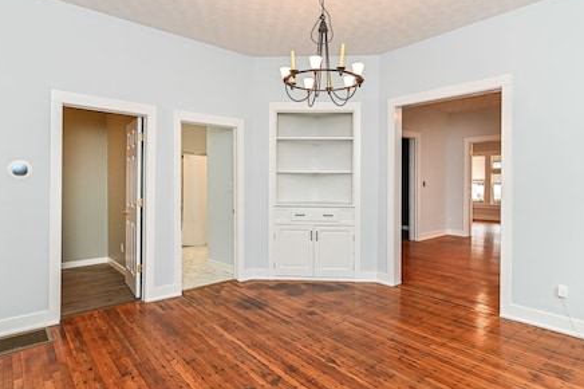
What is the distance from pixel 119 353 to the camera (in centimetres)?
290

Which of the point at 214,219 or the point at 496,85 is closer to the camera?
the point at 496,85

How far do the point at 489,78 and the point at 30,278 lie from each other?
15.5ft

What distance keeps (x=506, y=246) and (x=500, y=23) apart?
2204 mm

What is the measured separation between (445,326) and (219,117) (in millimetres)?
3417

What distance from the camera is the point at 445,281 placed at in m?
4.75

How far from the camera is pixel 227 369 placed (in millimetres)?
2640

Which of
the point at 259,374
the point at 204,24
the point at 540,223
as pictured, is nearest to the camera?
the point at 259,374

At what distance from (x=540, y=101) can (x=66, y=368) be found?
4.46 m

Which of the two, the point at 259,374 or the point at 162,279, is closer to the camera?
the point at 259,374

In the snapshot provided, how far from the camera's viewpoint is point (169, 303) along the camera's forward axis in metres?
4.00

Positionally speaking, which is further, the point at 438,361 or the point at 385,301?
the point at 385,301

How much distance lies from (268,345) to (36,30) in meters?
3.44

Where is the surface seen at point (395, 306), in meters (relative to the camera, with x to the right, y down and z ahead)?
(1.12, 1.19, 3.82)

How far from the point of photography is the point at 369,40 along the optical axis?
13.6ft

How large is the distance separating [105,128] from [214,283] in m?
3.19

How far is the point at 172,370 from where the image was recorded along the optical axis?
2637 millimetres

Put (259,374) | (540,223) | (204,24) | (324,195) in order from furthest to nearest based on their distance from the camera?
(324,195)
(204,24)
(540,223)
(259,374)

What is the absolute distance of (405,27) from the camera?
12.3ft

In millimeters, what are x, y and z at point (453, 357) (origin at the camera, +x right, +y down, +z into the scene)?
(1239, 1241, 2727)

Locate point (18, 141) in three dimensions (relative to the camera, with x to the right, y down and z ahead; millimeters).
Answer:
(-2369, -464, 3272)

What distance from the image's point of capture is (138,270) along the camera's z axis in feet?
13.5

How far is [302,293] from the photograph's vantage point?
4306 mm
